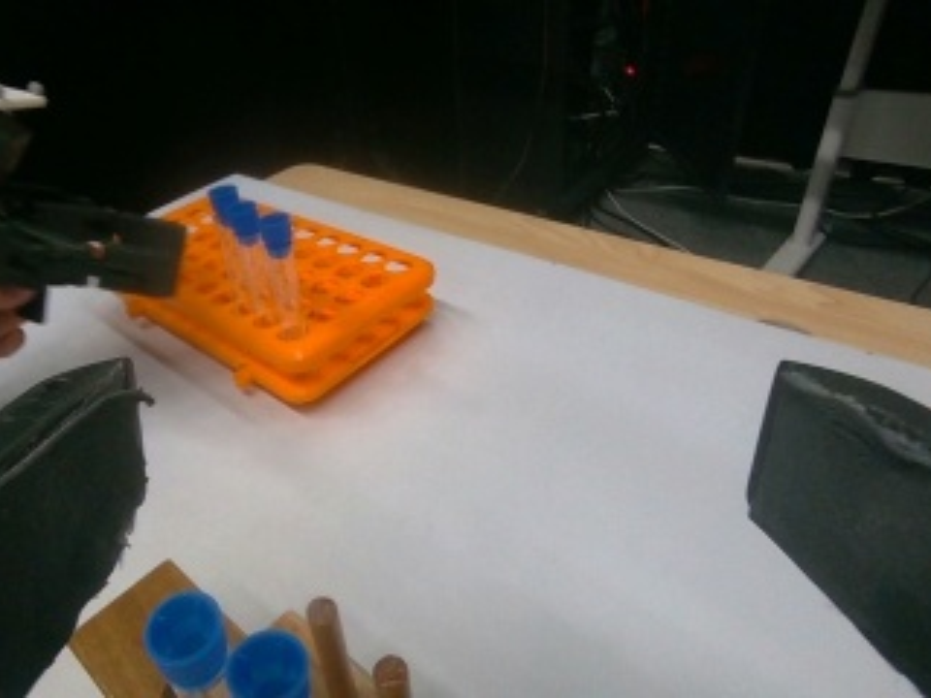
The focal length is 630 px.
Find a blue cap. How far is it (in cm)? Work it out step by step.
Location: (187, 632)
Opposite edges: (146, 641), (225, 641)
Apparent size = 225 − 146 = 79 px
Real size ≈ 1.6 cm
Depth = focal length × real size / apparent size = 630 × 1.6 / 79 = 12.8 cm
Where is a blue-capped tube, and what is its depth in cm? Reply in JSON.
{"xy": [274, 225], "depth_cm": 31.0}
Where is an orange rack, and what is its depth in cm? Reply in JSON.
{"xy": [365, 283], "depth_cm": 39.8}
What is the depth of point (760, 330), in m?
0.38
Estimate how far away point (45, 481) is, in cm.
6.7
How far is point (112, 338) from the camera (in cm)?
46.4
